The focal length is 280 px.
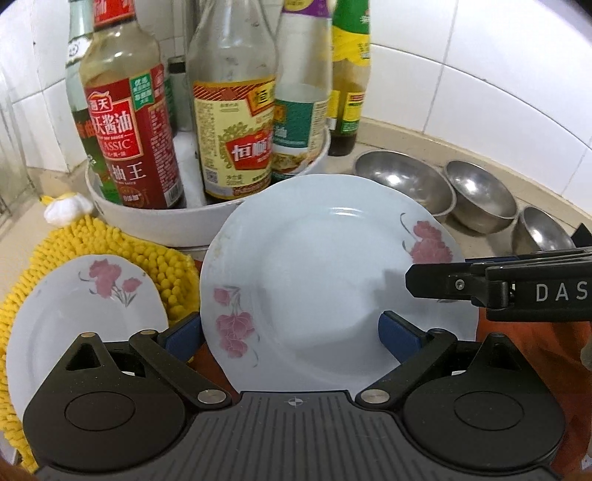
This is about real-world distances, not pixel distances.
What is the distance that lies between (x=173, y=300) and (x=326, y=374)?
4.62 inches

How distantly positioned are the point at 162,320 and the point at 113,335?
0.045m

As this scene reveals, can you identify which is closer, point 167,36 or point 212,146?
point 212,146

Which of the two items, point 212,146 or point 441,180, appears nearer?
point 212,146

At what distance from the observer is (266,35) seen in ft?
0.439

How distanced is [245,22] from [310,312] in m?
0.176

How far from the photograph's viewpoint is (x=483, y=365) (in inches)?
2.51

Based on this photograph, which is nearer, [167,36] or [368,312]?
[368,312]

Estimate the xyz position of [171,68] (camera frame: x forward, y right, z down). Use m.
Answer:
(0.287, -0.167, -0.246)

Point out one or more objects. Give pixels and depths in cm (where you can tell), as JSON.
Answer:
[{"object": "white round tray", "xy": [207, 218], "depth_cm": 20.4}, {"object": "yellow mat", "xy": [111, 241], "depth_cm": 21.2}, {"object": "smaller flowered plate", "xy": [78, 315], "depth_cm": 16.8}, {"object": "orange cloth", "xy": [551, 353]}]

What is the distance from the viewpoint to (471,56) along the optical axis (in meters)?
0.249

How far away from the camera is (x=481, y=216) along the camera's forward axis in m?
0.244

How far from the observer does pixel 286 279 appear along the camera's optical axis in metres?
0.152

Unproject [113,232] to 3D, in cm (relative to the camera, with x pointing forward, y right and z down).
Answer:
(21.2, -16.5, -1.6)

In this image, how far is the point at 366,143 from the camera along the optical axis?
1.283 feet

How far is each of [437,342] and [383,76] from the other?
0.372m

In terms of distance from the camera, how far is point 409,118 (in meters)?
0.354

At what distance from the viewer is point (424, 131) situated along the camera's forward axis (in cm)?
36.0
